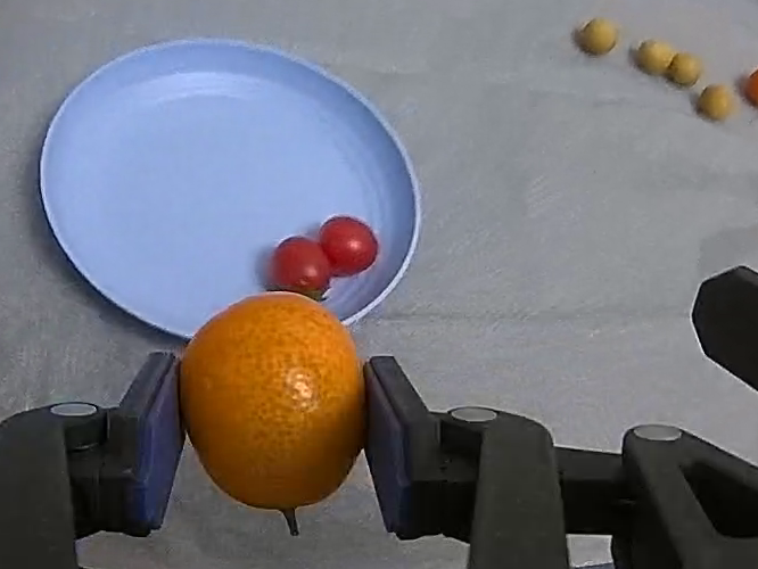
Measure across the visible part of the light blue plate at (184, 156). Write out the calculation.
Real size ≈ 19.4 cm
Opposite edges: (43, 201), (412, 168)
Apparent size = √((412 − 43)² + (201 − 168)²) = 370 px
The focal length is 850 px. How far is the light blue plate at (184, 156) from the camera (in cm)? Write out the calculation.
Depth = focal length × real size / apparent size = 850 × 19.4 / 370 = 44.6 cm
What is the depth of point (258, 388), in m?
0.124
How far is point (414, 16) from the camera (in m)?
0.577
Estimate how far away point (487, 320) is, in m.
0.426
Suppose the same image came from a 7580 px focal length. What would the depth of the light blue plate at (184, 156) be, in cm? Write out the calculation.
Depth = focal length × real size / apparent size = 7580 × 19.4 / 370 = 397.4 cm
